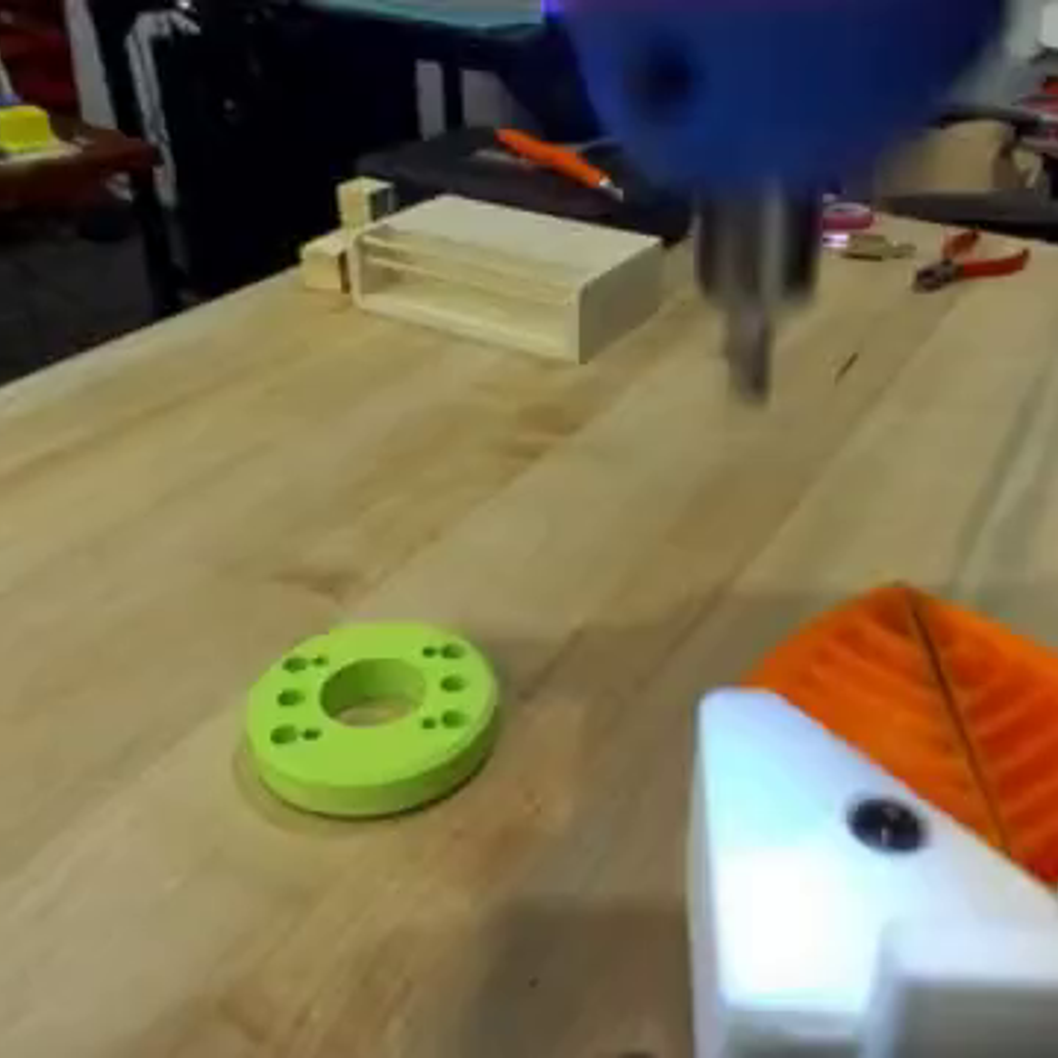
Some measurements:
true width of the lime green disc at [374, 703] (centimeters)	8.5
